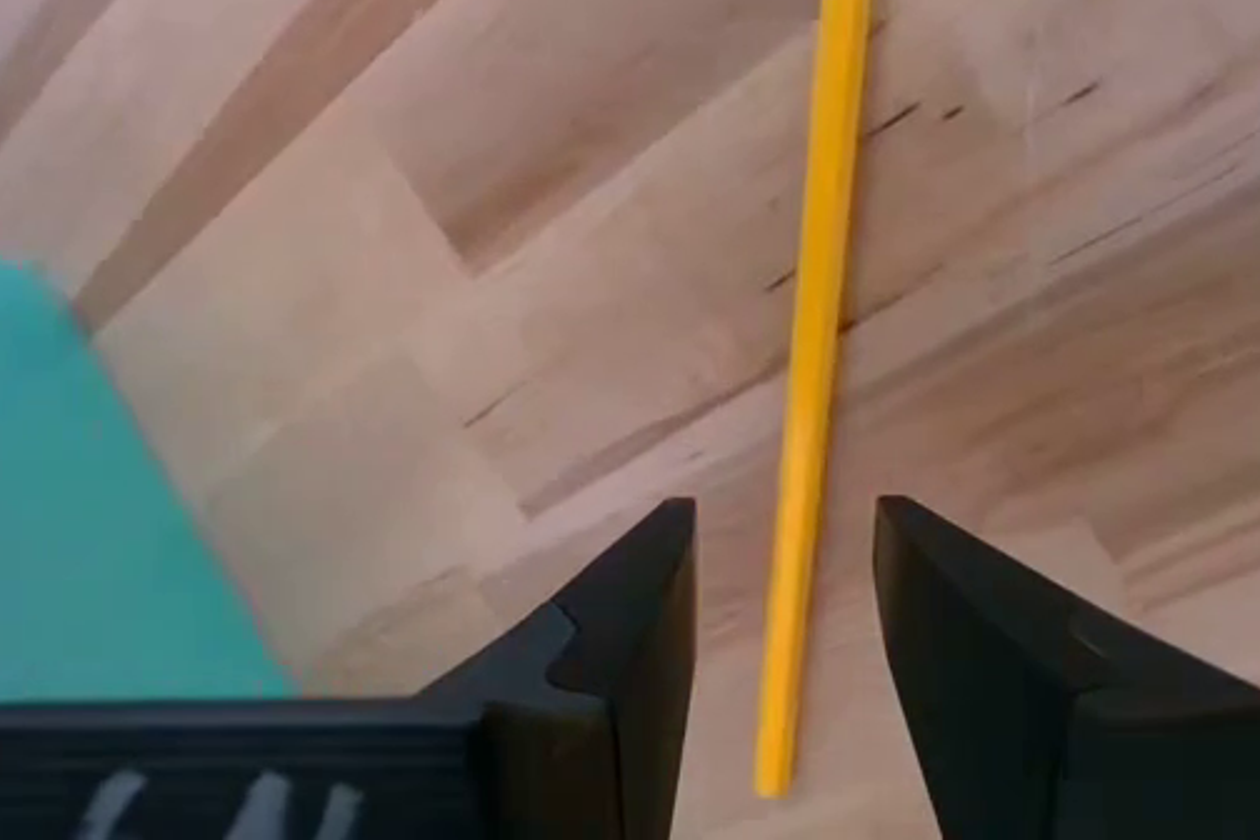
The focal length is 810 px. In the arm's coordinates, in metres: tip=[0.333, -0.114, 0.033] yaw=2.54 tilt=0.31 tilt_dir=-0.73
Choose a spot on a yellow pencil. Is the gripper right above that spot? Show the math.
Yellow pencil: at (808, 343)
Where the gripper would land: (849, 421)
Offset right in the image ≈ -0.007 m
Offset up in the image ≈ 0.014 m
Image right, in the arm's axes = (cos(yaw), sin(yaw)) = (cos(2.54), sin(2.54)) = (-0.824, 0.566)
Image up, in the arm's axes = (-sin(yaw), cos(yaw)) = (-0.566, -0.824)
Move = offset right · image right + offset up · image up = -0.007 · (-0.824, 0.566) + 0.014 · (-0.566, -0.824) = (-0.002, -0.015) m
Target = tip + move = (0.333, -0.114) + (-0.002, -0.015) = (0.331, -0.129) m
Length of the move = √((-0.002)² + (-0.015)²) = 0.015 m
Lined up (within 0.02 m)? 0.015 < 0.02, so yes
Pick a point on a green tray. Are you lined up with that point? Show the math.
Green tray: at (28, 491)
Where the gripper would land: (849, 421)
Offset right in the image ≈ -0.171 m
Offset up in the image ≈ -0.024 m
Image right, in the arm's axes = (cos(yaw), sin(yaw)) = (cos(2.54), sin(2.54)) = (-0.824, 0.566)
Image up, in the arm's axes = (-sin(yaw), cos(yaw)) = (-0.566, -0.824)
Move = offset right · image right + offset up · image up = -0.171 · (-0.824, 0.566) + (-0.024) · (-0.566, -0.824) = (0.154, -0.077) m
Target = tip + move = (0.333, -0.114) + (0.154, -0.077) = (0.487, -0.191) m
Length of the move = √(0.154² + (-0.077)²) = 0.172 m
Lined up (within 0.02 m)? 0.172 ≥ 0.02, so no
